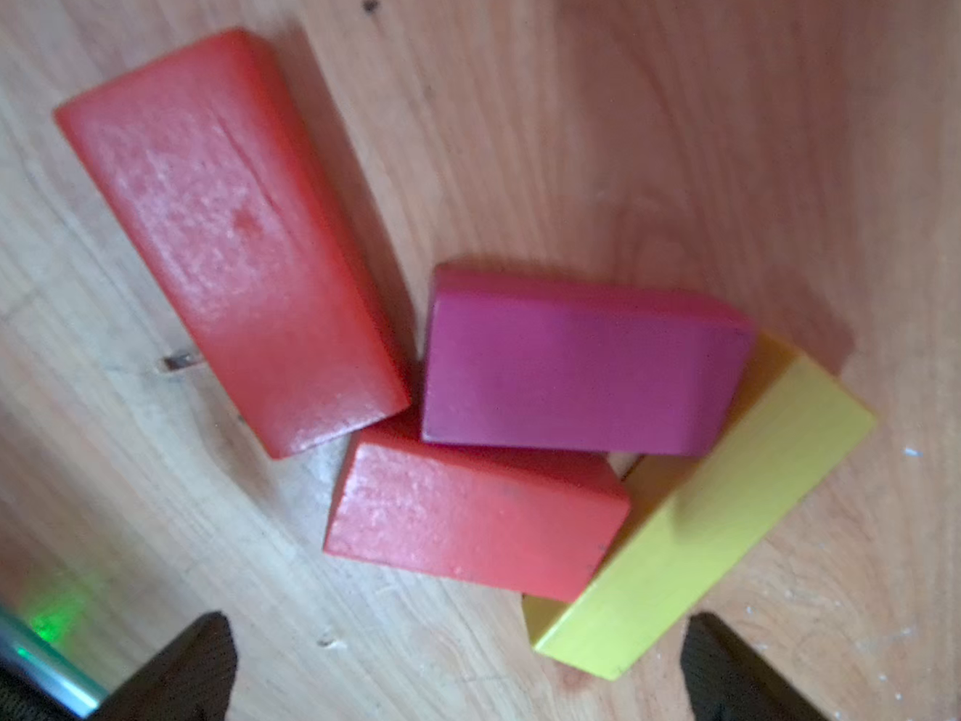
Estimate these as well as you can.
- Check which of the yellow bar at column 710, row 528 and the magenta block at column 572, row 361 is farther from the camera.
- The yellow bar is further.
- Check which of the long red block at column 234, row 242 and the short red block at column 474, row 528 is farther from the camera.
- The short red block is further.
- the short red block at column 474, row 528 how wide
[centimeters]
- Around 3.0 cm, I'd say.
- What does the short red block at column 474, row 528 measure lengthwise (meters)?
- It's about 0.062 m long.
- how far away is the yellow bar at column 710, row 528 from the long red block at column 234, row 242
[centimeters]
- Approximately 11.3 cm.
